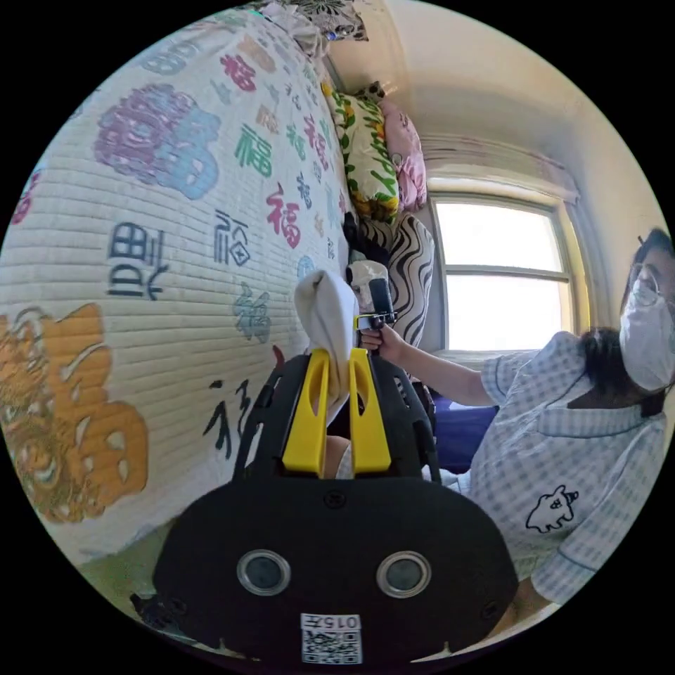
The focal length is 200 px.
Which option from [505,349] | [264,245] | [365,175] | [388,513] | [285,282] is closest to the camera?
[388,513]

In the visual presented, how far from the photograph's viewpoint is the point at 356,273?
2.684 feet

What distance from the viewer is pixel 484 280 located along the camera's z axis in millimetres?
1533

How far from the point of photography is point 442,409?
0.970m

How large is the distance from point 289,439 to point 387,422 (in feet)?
0.129

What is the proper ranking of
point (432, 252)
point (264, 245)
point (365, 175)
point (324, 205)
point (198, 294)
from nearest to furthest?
point (198, 294) < point (264, 245) < point (324, 205) < point (365, 175) < point (432, 252)

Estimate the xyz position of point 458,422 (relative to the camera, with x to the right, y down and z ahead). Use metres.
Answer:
(0.641, 0.426, 0.918)

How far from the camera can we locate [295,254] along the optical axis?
406 mm

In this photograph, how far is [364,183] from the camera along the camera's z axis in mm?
899

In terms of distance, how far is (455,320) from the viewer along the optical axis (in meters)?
1.636

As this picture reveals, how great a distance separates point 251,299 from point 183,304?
0.397 feet

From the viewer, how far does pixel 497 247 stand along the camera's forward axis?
1.441m

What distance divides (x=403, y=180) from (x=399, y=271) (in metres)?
0.746

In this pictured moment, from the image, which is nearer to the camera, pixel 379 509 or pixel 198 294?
pixel 379 509

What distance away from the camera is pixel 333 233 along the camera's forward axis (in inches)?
25.74

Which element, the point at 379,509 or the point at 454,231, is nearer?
the point at 379,509

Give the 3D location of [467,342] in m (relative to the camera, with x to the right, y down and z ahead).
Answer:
(1.166, -0.013, 1.616)

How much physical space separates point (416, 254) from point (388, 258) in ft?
0.565

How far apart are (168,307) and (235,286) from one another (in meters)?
0.110

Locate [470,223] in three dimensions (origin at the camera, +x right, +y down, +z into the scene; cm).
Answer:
(129.3, -119.9, 150.4)

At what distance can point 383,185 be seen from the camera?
3.060 ft

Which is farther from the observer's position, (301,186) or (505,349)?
(505,349)

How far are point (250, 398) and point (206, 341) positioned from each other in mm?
117
